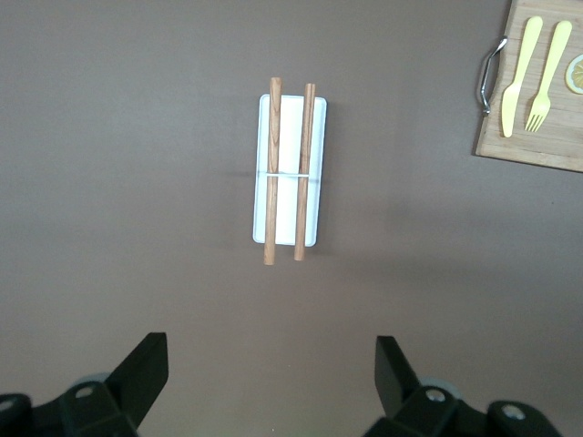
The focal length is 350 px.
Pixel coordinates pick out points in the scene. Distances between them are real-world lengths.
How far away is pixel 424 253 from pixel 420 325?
13.0 centimetres

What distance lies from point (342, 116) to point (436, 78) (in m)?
0.157

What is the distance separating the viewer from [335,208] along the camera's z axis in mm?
590

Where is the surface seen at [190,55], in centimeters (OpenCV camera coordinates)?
(-16.5, -26.5, 55.8)

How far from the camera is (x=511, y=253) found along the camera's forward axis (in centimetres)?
59.1

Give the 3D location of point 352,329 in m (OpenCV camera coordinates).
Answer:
(0.103, 0.188, 0.622)

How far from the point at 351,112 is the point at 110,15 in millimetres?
409

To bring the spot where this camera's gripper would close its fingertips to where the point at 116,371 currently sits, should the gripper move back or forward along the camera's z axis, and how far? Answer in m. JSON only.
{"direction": "back", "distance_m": 0.046}

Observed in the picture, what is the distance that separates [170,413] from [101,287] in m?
0.272

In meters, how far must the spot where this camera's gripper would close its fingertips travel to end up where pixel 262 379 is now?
0.532

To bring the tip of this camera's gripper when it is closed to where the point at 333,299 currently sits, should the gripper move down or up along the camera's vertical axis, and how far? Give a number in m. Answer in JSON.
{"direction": "down", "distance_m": 0.073}

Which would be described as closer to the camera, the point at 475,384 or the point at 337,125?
the point at 337,125

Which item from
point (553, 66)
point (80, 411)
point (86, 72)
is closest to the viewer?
point (80, 411)

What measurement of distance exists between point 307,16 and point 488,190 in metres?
0.402

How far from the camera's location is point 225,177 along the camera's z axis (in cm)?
58.8

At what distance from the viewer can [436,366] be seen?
2.061ft

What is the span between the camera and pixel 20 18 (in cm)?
55.6

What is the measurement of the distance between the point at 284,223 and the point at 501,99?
1.269 ft

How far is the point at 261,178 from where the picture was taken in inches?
22.61

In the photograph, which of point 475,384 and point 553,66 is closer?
point 553,66

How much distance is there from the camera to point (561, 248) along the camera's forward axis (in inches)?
23.10

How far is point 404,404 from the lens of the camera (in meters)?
0.103

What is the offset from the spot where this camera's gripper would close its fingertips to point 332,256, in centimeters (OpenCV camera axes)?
(7.6, -0.4, 43.9)

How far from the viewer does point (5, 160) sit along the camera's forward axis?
1.948ft

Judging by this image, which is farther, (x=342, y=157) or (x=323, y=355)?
(x=323, y=355)

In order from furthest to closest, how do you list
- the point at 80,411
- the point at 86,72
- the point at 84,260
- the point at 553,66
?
the point at 84,260 → the point at 86,72 → the point at 553,66 → the point at 80,411

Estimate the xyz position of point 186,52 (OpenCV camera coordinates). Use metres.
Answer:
(-0.172, -0.270, 0.557)
